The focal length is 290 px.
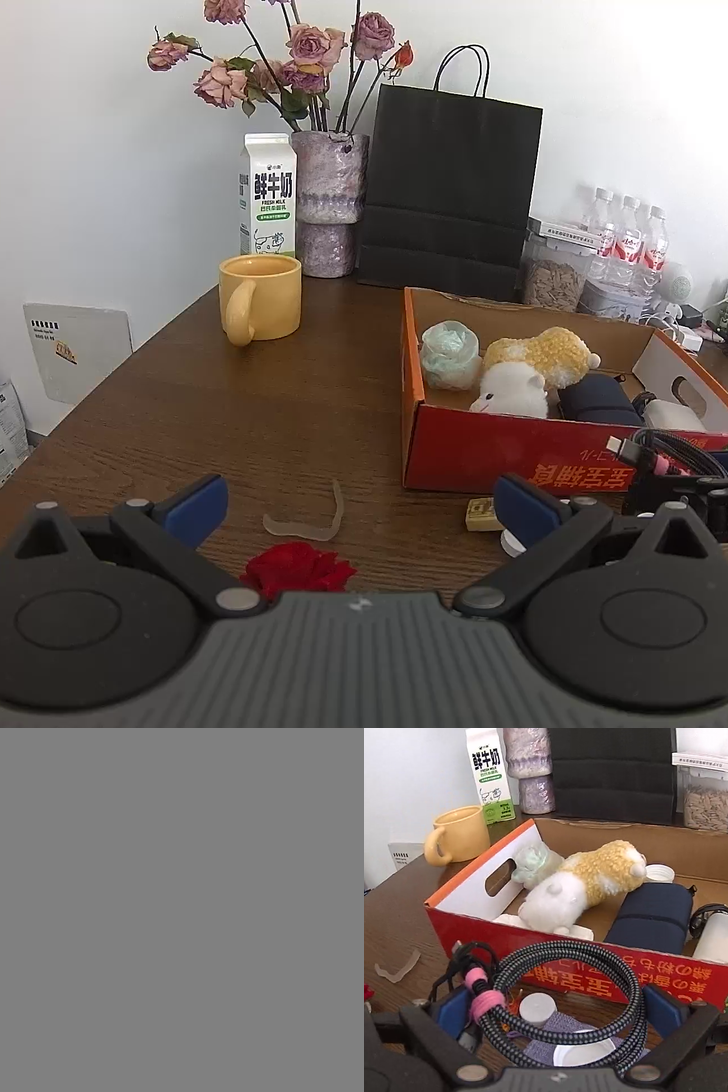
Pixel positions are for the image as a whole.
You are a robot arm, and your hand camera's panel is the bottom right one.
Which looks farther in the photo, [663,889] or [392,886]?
[392,886]

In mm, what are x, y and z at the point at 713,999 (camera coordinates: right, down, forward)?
(115, 61, 172)

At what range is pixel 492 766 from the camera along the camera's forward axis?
585mm

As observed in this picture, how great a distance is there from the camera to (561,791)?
23.57 inches

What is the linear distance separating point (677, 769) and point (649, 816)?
0.11 meters

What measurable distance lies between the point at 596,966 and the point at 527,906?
0.14m

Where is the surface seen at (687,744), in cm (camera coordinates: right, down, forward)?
(29.4, -35.6, 50.0)

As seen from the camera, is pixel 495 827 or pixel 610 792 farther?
pixel 495 827

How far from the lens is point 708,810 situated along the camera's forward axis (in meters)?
0.46

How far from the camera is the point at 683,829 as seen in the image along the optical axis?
1.085ft

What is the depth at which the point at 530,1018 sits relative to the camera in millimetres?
217

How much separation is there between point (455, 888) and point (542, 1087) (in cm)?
25.6

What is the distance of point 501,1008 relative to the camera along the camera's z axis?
0.361 ft

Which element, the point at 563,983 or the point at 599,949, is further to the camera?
the point at 563,983

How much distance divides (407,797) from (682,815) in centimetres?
98.1

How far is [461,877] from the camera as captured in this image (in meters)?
0.29

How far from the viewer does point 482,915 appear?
1.041ft
